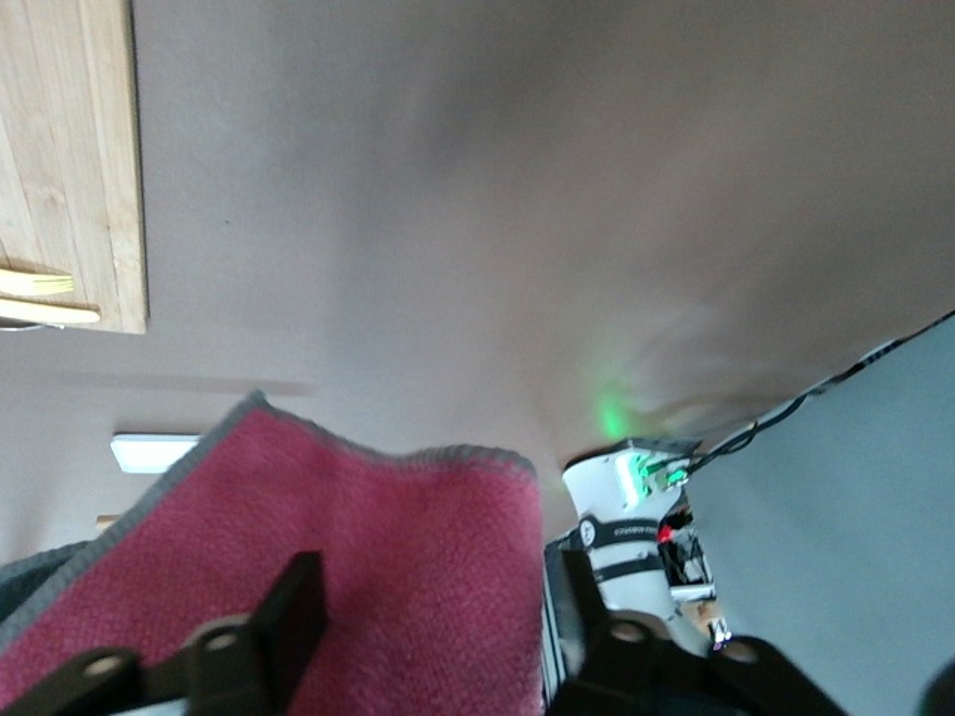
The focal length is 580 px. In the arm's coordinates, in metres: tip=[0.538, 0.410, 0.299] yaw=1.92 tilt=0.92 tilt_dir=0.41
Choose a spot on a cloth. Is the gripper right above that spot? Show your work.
Cloth: at (373, 575)
Going straight down, the gripper lands at: (437, 487)
Error right in the image: about -0.019 m
Error up in the image: about 0.006 m (measured in the arm's xy plane; from this camera angle, the point appears below the landing spot)
Image right, in the arm's axes = (cos(yaw), sin(yaw)) = (cos(1.92), sin(1.92)) = (-0.342, 0.940)
Image up, in the arm's axes = (-sin(yaw), cos(yaw)) = (-0.940, -0.342)
Move = error right * image right + error up * image up = -0.019 * (-0.342, 0.940) + 0.006 * (-0.940, -0.342) = (0.001, -0.020) m
Goal = tip + move = (0.538, 0.410) + (0.001, -0.020) = (0.539, 0.390) m
Distance to move = sqrt(0.001^2 + (-0.020)^2) = 0.02002 m
Lined up (within 0.02 m)? 0.02002 >= 0.02, so no
